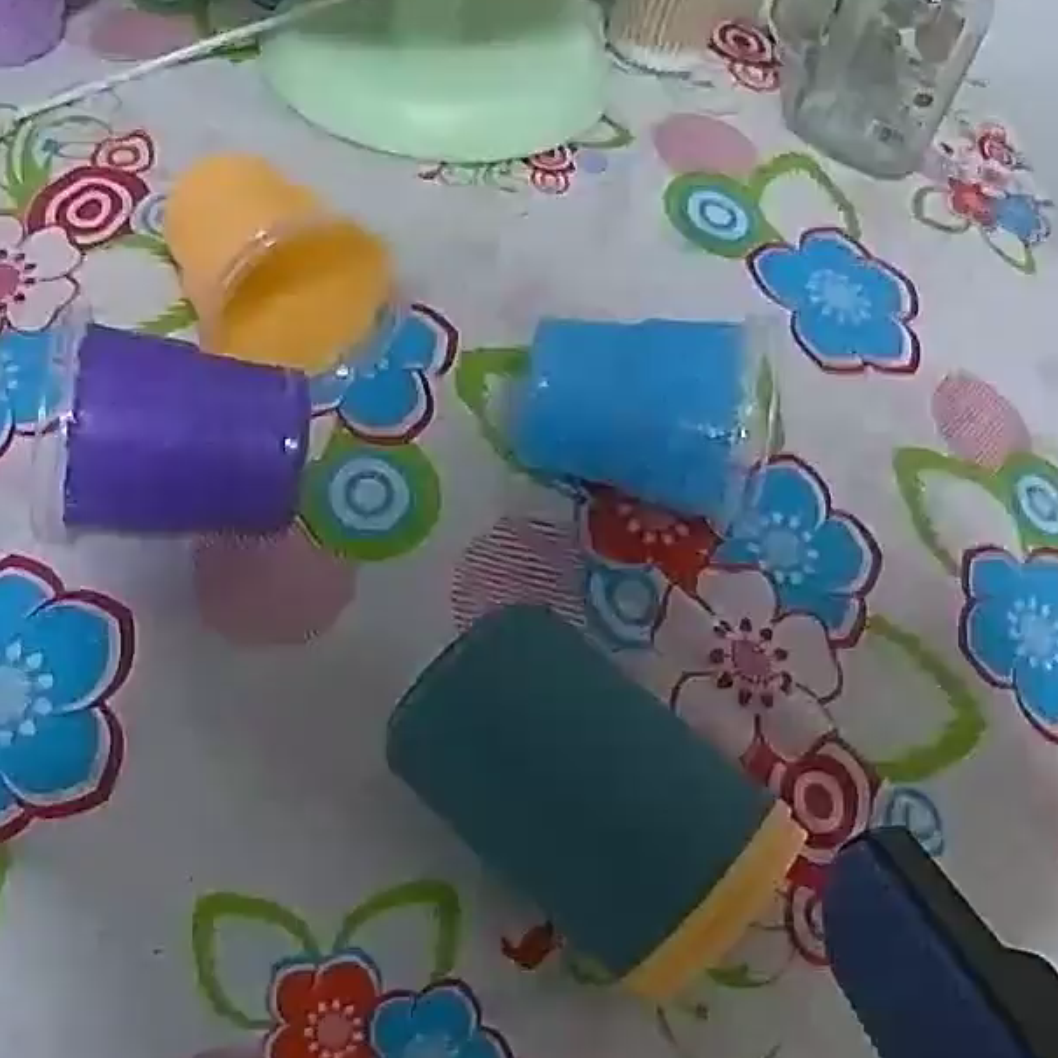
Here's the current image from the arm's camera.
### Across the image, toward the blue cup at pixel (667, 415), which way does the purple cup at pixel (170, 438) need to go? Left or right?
right

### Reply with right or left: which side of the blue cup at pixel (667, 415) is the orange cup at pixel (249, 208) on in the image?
left

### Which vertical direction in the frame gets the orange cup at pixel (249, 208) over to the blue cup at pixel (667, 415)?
down

